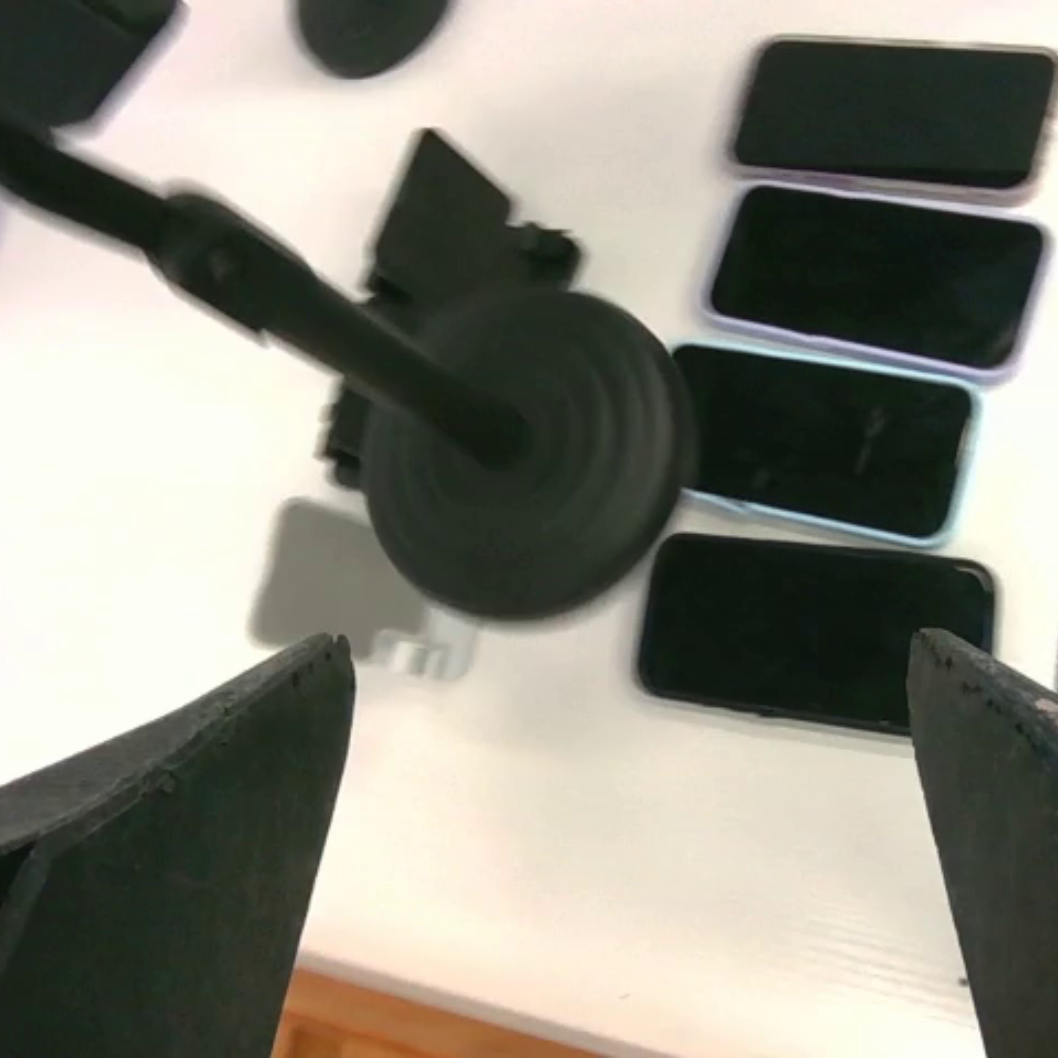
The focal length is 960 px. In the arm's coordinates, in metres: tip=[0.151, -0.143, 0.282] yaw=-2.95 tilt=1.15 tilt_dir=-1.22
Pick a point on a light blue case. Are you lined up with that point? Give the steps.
Light blue case: pixel (717, 342)
Going straight down, the gripper lands at: (856, 718)
Offset right in the image ≈ -0.055 m
Offset up in the image ≈ 0.176 m
Image right, in the arm's axes = (cos(yaw), sin(yaw)) = (cos(-2.95), sin(-2.95)) = (-0.982, -0.190)
Image up, in the arm's axes = (-sin(yaw), cos(yaw)) = (0.190, -0.982)
Move = offset right * image right + offset up * image up = -0.055 * (-0.982, -0.190) + 0.176 * (0.190, -0.982) = (0.087, -0.162) m
Goal = tip + move = (0.151, -0.143) + (0.087, -0.162) = (0.238, -0.305) m
Length of the move = sqrt(0.087^2 + (-0.162)^2) = 0.184 m
Lined up (within 0.02 m)? 0.184 >= 0.02, so no
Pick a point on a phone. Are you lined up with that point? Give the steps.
Phone: pixel (783, 622)
Going straight down, the gripper lands at: (856, 718)
Offset right in the image ≈ -0.029 m
Offset up in the image ≈ 0.041 m
Image right, in the arm's axes = (cos(yaw), sin(yaw)) = (cos(-2.95), sin(-2.95)) = (-0.982, -0.190)
Image up, in the arm's axes = (-sin(yaw), cos(yaw)) = (0.190, -0.982)
Move = offset right * image right + offset up * image up = -0.029 * (-0.982, -0.190) + 0.041 * (0.190, -0.982) = (0.036, -0.035) m
Goal = tip + move = (0.151, -0.143) + (0.036, -0.035) = (0.187, -0.178) m
Length of the move = sqrt(0.036^2 + (-0.035)^2) = 0.050 m
Lined up (within 0.02 m)? 0.050 >= 0.02, so no
